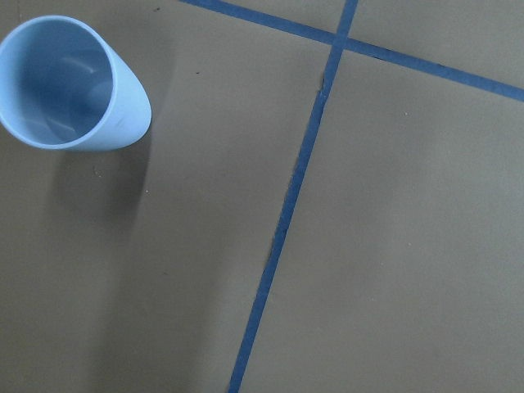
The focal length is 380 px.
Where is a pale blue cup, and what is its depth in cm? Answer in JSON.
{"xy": [71, 96], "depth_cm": 30.2}
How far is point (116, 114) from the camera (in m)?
0.237
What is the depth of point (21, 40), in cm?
23.2
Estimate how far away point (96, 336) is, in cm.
33.2
